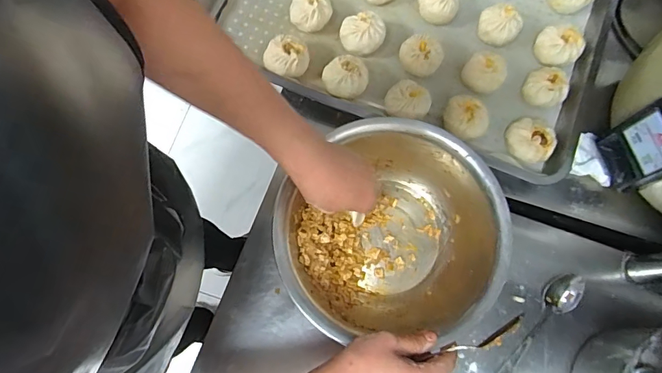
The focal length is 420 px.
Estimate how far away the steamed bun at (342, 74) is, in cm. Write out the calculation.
Edges: (321, 77), (368, 77)
Actual span ≈ 6.9 cm
Span in the image = 368 - 321 = 47 px
Depth = focal length · actual span / span in the image = 420 · 6.9 / 47 = 61.7 cm
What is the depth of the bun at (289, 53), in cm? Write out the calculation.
Edges: (262, 57), (309, 57)
Actual span ≈ 7.0 cm
Span in the image = 309 - 262 = 47 px
Depth = focal length · actual span / span in the image = 420 · 7.0 / 47 = 62.6 cm
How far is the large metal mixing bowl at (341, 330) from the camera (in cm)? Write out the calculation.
Edges: (272, 232), (512, 232)
Actual span ≈ 30.4 cm
Span in the image = 512 - 272 = 240 px
Depth = focal length · actual span / span in the image = 420 · 30.4 / 240 = 53.2 cm
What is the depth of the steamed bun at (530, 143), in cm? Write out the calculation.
Edges: (505, 140), (557, 140)
Actual span ≈ 7.2 cm
Span in the image = 557 - 505 = 52 px
Depth = focal length · actual span / span in the image = 420 · 7.2 / 52 = 58.2 cm
